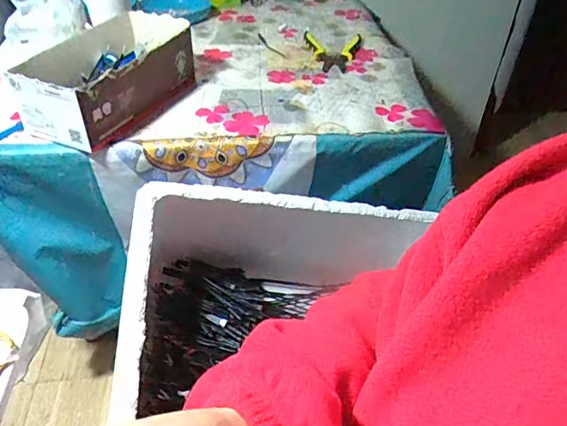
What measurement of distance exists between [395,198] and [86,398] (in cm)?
71.0

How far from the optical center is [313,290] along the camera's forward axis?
82.7 centimetres

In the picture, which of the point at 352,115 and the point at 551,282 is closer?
the point at 551,282

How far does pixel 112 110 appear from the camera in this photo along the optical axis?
0.66 m

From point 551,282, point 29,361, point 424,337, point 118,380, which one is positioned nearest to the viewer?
point 551,282

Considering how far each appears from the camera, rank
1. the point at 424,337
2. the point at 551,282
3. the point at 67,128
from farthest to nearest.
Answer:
the point at 67,128, the point at 424,337, the point at 551,282

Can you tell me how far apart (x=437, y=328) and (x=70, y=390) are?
92.5 centimetres

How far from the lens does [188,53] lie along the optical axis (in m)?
0.76

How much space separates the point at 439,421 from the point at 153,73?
0.63 m

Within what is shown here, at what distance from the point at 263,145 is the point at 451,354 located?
0.49 metres

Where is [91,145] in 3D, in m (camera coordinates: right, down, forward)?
(-0.259, -0.091, 0.648)

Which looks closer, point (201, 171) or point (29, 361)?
point (201, 171)

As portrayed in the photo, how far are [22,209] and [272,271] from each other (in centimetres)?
39.5

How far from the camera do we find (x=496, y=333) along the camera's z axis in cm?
23.9

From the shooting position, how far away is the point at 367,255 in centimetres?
77.3

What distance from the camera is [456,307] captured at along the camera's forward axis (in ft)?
0.81

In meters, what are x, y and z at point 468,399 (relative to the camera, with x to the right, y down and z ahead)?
(0.091, 0.092, 0.236)

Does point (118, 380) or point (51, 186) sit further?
point (51, 186)

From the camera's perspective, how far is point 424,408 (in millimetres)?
248

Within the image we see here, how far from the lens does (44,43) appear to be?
78.9 cm

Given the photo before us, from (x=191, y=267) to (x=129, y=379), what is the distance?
263 millimetres

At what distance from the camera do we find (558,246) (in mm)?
232

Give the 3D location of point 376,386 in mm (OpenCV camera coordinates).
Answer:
(52, 97, 270)
